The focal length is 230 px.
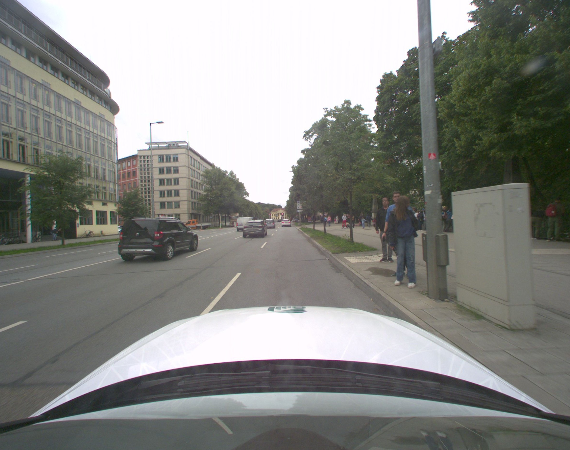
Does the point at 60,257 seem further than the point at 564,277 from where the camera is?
Yes

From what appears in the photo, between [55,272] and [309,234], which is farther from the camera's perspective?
[309,234]

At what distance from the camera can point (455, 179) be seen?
51.1ft

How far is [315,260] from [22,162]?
30793 millimetres

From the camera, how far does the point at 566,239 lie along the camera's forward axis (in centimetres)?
961

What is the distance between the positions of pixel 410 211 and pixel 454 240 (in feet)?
25.3

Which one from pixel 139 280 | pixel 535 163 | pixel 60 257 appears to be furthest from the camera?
pixel 535 163

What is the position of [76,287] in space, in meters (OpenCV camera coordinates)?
(-4.88, 1.44, 5.46)

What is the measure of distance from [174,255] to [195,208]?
194 feet

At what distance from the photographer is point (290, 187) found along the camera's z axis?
225 ft

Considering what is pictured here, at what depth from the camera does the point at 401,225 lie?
4466 millimetres

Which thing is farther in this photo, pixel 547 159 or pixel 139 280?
pixel 547 159

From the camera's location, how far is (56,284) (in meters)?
5.69

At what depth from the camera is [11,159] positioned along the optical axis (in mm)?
21615

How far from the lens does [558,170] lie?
1203cm

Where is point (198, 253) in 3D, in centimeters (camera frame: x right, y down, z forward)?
(-395, 125, 1062)

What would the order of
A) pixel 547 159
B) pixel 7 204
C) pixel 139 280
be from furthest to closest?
pixel 7 204, pixel 547 159, pixel 139 280

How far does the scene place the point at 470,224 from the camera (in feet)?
45.6

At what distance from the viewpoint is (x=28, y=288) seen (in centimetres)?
547

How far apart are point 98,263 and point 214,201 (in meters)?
55.9

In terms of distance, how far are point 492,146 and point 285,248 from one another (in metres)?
10.0

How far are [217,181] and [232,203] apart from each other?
24.3ft

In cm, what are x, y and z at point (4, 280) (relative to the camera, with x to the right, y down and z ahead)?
(-776, 151, 645)
